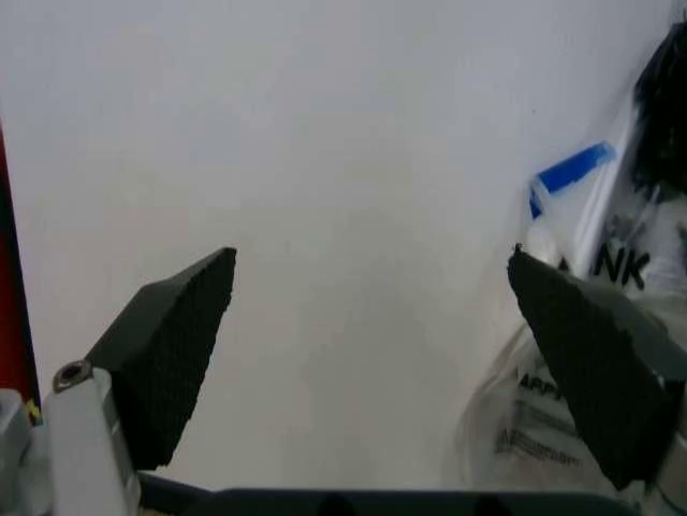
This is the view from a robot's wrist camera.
Along the optical axis, what's the offset from the surface at (356, 77) to the surface at (384, 371)?
[A] 37 millimeters
[B] 80 millimeters
B
What distance separates the surface at (268, 141) from the camera?
[A] 223 millimeters
[B] 1510 millimeters
[C] 421 millimeters
[D] 797 millimeters
C
how far between the surface at (268, 141) and the surface at (276, 63)
[A] 66 millimeters
[B] 117 millimeters
A
Depth of the surface at (661, 227) from the viewer?
[A] 554 millimeters
[B] 370 millimeters
B
For this image, is the surface at (276, 63) less than 290 millimeters away from the camera?
[A] Yes
[B] No
B
